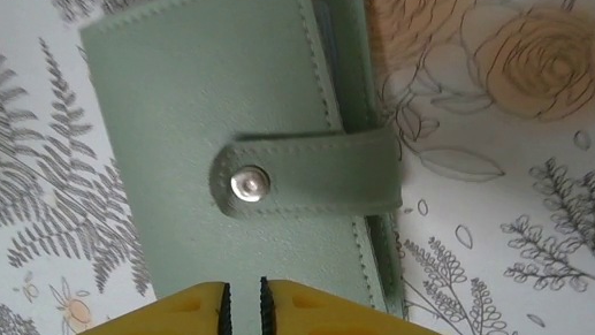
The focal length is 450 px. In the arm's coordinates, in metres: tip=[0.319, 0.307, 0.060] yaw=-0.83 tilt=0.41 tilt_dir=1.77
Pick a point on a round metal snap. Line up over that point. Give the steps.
Round metal snap: at (251, 182)
Going straight down, the gripper lands at: (285, 236)
Gap right in the image: about -0.008 m
Gap up in the image: about 0.016 m
Image right, in the arm's axes = (cos(yaw), sin(yaw)) = (cos(-0.83), sin(-0.83)) = (0.675, -0.738)
Image up, in the arm's axes = (-sin(yaw), cos(yaw)) = (0.738, 0.675)
Move = gap right * image right + gap up * image up = -0.008 * (0.675, -0.738) + 0.016 * (0.738, 0.675) = (0.006, 0.017) m
Target = tip + move = (0.319, 0.307) + (0.006, 0.017) = (0.325, 0.324) m
Distance to move = sqrt(0.006^2 + 0.017^2) = 0.018 m
Lined up to begin with (within 0.02 m)? 0.018 < 0.02, so yes
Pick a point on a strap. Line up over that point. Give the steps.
Strap: at (335, 173)
Going straight down, the gripper lands at: (285, 236)
Gap right in the image: about 0.013 m
Gap up in the image: about 0.020 m
Image right, in the arm's axes = (cos(yaw), sin(yaw)) = (cos(-0.83), sin(-0.83)) = (0.675, -0.738)
Image up, in the arm's axes = (-sin(yaw), cos(yaw)) = (0.738, 0.675)
Move = gap right * image right + gap up * image up = 0.013 * (0.675, -0.738) + 0.020 * (0.738, 0.675) = (0.024, 0.004) m
Target = tip + move = (0.319, 0.307) + (0.024, 0.004) = (0.343, 0.311) m
Distance to move = sqrt(0.024^2 + 0.004^2) = 0.024 m
Lined up to begin with (within 0.02 m)? 0.024 >= 0.02, so no
